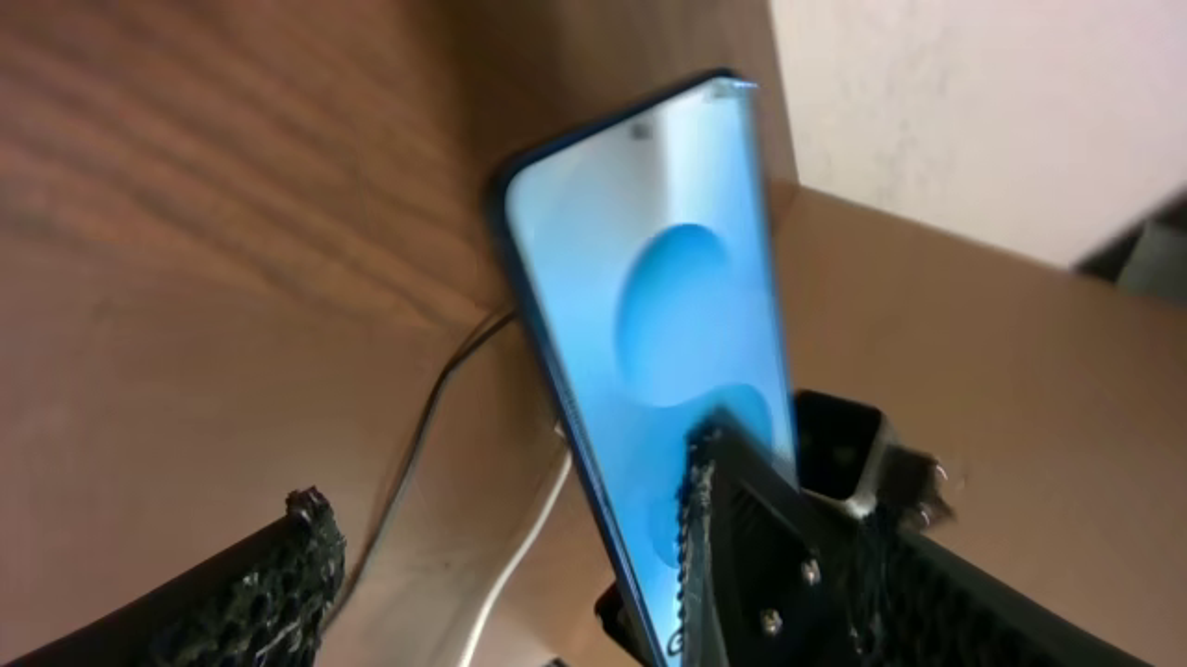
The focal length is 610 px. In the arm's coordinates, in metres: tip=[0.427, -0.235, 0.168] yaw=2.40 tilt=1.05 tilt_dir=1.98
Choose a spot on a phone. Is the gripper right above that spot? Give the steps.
Phone: at (627, 210)
Spot straight below the gripper: (42, 198)
Gap right in the picture ≈ 0.057 m
Gap up in the picture ≈ 0.019 m
Picture right, in the arm's axes = (cos(yaw), sin(yaw)) = (cos(2.40), sin(2.40)) = (-0.737, 0.675)
Picture up, in the arm's axes = (-sin(yaw), cos(yaw)) = (-0.675, -0.737)
Move = gap right * picture right + gap up * picture up = 0.057 * (-0.737, 0.675) + 0.019 * (-0.675, -0.737) = (-0.055, 0.024) m
Target = tip + move = (0.427, -0.235) + (-0.055, 0.024) = (0.372, -0.211) m
Length of the move = sqrt((-0.055)^2 + 0.024^2) = 0.060 m
Lined up (within 0.02 m)? 0.060 >= 0.02, so no
